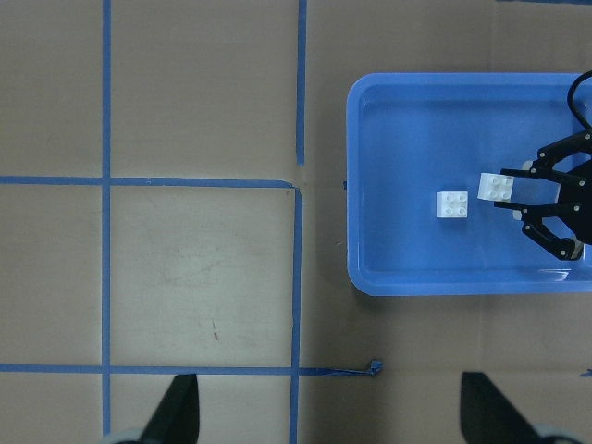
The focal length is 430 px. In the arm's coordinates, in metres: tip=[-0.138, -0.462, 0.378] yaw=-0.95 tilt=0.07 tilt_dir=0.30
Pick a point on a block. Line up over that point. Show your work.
Block: pixel (450, 203)
Where the gripper would land: (302, 256)
Gap right in the image ≈ 0.182 m
Gap up in the image ≈ 0.065 m
Image right, in the arm's axes = (cos(yaw), sin(yaw)) = (cos(-0.95), sin(-0.95)) = (0.582, -0.813)
Image up, in the arm's axes = (-sin(yaw), cos(yaw)) = (0.813, 0.582)
Move = gap right * image right + gap up * image up = 0.182 * (0.582, -0.813) + 0.065 * (0.813, 0.582) = (0.159, -0.110) m
New position = tip + move = (-0.138, -0.462) + (0.159, -0.110) = (0.021, -0.572) m
Distance to move = sqrt(0.159^2 + (-0.110)^2) = 0.193 m
Lined up already (within 0.02 m)? 0.193 >= 0.02, so no
